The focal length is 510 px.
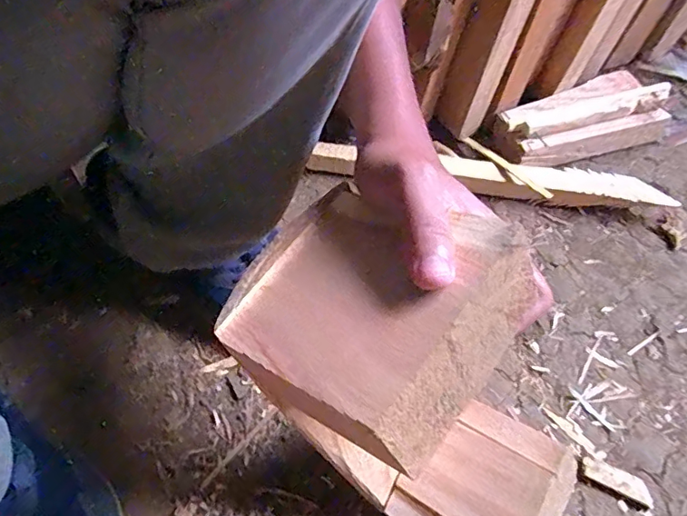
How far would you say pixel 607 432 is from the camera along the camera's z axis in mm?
479

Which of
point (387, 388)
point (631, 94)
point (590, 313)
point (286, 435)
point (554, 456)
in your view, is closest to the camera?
point (387, 388)

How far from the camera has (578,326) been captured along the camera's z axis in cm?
53.1

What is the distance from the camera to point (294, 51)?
22.3cm

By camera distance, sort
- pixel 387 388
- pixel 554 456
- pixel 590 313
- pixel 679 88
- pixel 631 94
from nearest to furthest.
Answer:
pixel 387 388, pixel 554 456, pixel 590 313, pixel 631 94, pixel 679 88

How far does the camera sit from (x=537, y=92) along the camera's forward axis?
638 mm

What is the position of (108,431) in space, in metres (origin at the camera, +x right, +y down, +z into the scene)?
(-0.216, 0.158, 0.470)

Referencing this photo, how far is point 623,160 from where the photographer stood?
0.644 meters

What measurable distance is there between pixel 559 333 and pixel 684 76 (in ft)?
1.498

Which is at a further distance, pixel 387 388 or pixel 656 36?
pixel 656 36

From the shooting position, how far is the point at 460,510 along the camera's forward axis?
1.234 feet

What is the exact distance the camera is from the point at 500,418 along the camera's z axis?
40.4 centimetres

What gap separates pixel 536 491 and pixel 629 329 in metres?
0.247

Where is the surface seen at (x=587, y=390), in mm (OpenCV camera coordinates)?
(233, 126, 497)

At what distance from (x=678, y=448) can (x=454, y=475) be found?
0.233 metres

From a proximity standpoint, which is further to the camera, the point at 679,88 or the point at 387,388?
the point at 679,88

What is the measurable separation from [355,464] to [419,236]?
207 millimetres

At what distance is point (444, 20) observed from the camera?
1.629ft

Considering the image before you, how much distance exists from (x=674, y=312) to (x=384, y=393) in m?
0.468

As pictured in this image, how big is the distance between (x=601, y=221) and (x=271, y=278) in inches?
18.39

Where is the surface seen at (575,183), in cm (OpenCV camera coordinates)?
(26.6, -8.5, 59.1)

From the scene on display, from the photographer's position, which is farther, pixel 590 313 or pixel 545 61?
pixel 545 61

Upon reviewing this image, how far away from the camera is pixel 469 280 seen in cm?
21.7
